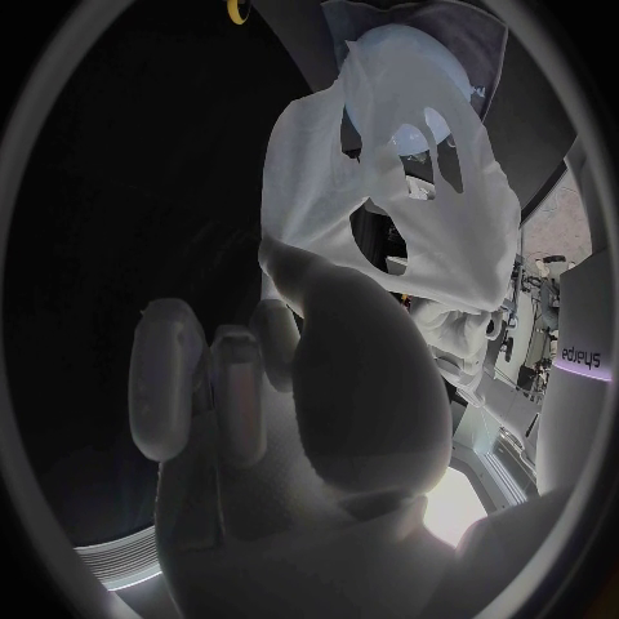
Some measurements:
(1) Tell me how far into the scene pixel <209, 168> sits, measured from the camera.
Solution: about 0.429m
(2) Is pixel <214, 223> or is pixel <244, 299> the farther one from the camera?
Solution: pixel <244, 299>
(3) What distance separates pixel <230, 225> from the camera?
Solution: about 0.556m
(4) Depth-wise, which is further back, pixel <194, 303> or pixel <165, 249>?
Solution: pixel <194, 303>
